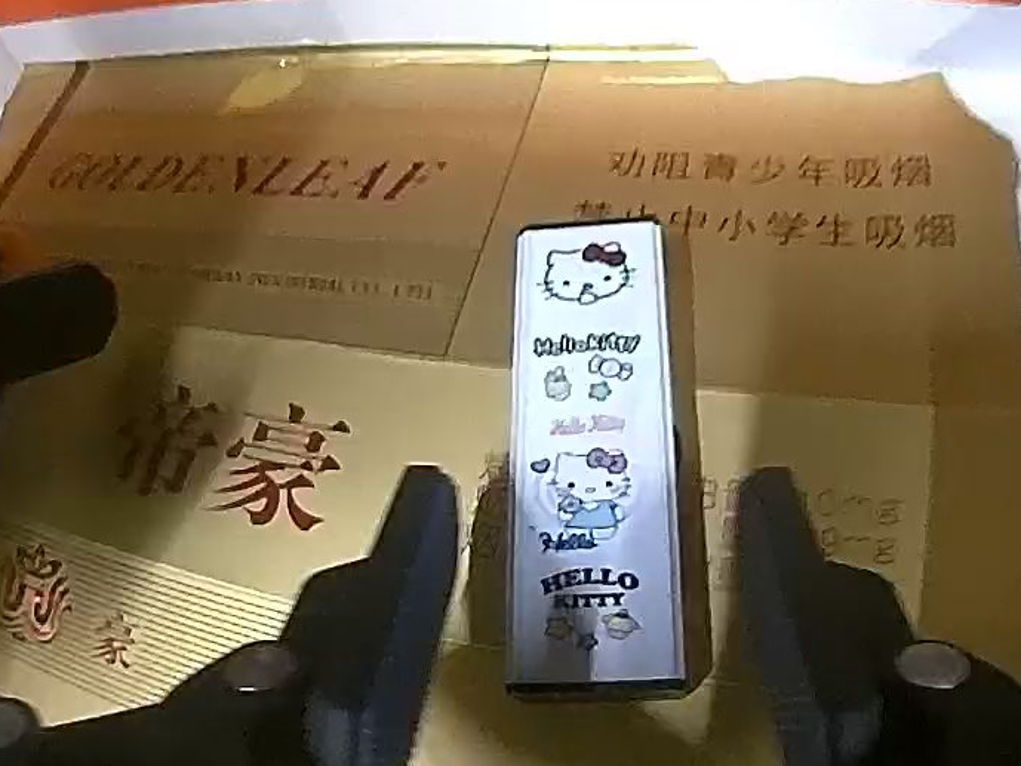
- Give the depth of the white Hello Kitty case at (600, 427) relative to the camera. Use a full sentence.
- From the lens, the white Hello Kitty case at (600, 427) is about 136 millimeters away.
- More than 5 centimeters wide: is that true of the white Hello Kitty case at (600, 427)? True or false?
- False
